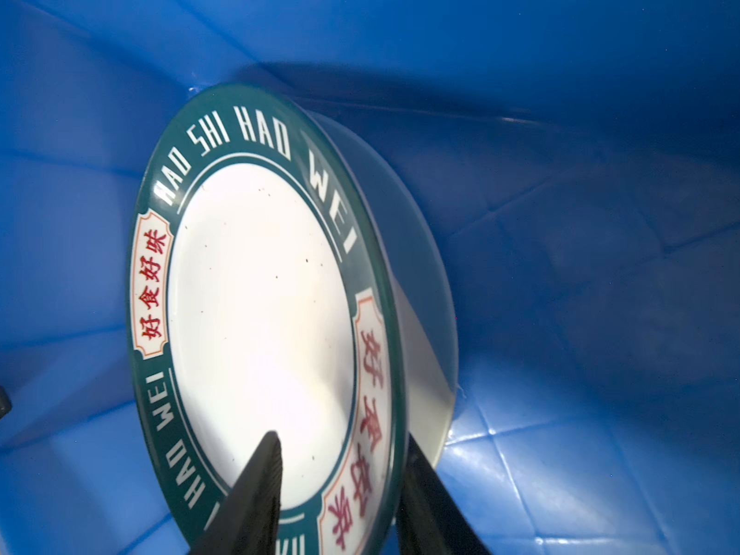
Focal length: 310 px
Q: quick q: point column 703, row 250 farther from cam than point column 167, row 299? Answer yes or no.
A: no
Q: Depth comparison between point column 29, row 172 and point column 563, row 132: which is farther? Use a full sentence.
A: Of point column 29, row 172 and point column 563, row 132, the one sitting further away is point column 29, row 172.
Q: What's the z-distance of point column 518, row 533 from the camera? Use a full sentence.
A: The distance from the camera to point column 518, row 533 comes out to 12.6 centimetres.
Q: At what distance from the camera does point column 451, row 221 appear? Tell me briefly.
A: Point column 451, row 221 sits 12.7 centimetres from the camera.
